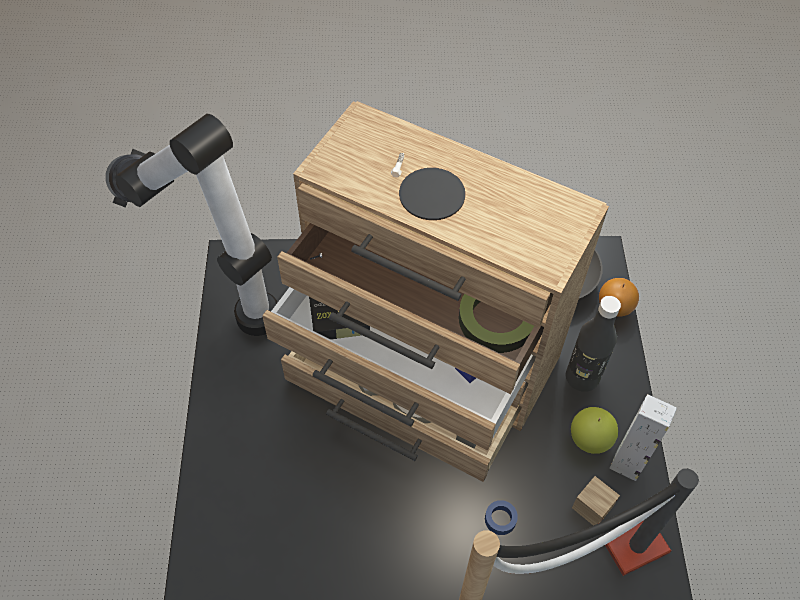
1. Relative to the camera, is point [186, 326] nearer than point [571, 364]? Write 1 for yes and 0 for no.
0
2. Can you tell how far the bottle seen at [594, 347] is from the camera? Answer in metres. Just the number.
1.39
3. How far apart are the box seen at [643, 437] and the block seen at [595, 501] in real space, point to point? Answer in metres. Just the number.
0.13
